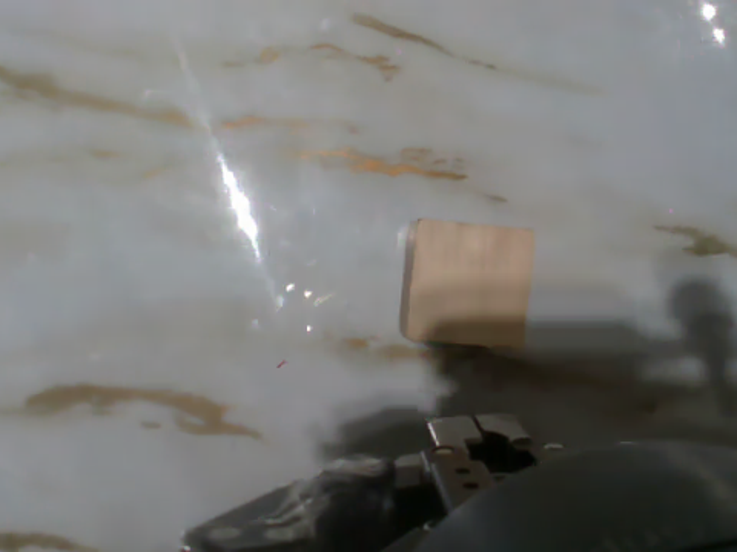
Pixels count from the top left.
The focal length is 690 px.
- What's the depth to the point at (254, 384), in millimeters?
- 314 millimeters.
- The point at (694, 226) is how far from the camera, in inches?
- 12.9 inches.
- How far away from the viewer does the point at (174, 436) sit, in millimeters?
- 312 millimeters.
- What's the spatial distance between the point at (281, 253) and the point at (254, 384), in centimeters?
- 6.1 centimeters.
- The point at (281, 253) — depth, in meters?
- 0.316 meters.
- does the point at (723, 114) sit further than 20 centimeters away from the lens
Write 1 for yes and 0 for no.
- 1
